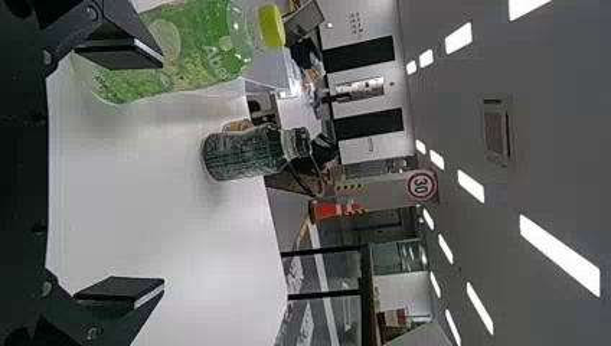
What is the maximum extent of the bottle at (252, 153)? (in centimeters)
13.8 cm
